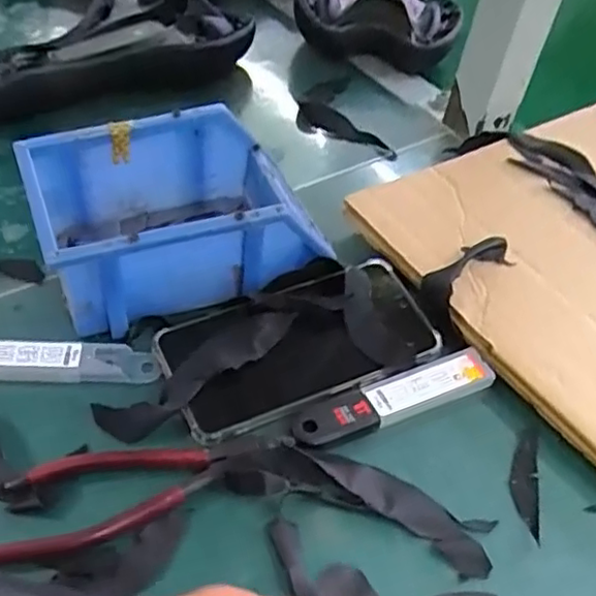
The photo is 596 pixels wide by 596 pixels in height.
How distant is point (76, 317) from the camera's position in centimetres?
39.7

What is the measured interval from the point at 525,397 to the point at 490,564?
0.11m

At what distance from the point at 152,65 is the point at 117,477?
0.39 metres

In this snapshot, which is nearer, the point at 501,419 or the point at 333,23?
the point at 501,419

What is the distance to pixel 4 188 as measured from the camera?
513mm

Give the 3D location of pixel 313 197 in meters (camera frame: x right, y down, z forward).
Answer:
(0.010, -0.077, 0.551)

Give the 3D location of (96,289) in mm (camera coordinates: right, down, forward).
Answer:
(-119, -5, 387)

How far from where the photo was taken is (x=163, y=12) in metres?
0.67

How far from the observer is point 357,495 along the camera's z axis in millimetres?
351

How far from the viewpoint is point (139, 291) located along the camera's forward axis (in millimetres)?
403

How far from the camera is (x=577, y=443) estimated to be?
392 millimetres

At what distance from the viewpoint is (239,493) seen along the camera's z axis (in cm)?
34.4

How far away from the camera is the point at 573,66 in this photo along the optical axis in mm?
1858

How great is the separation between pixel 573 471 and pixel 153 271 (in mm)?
266

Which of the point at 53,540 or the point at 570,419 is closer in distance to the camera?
the point at 53,540

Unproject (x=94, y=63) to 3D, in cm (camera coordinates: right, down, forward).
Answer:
(-17.5, -19.7, 58.6)

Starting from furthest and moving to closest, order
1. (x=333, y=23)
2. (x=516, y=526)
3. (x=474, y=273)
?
1. (x=333, y=23)
2. (x=474, y=273)
3. (x=516, y=526)

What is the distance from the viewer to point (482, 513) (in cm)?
36.0

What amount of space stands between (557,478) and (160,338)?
0.24 m

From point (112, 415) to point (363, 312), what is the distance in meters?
0.17

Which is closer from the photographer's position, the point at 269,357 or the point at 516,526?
the point at 516,526

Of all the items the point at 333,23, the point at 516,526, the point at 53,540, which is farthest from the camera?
the point at 333,23

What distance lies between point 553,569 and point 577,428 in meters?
0.09
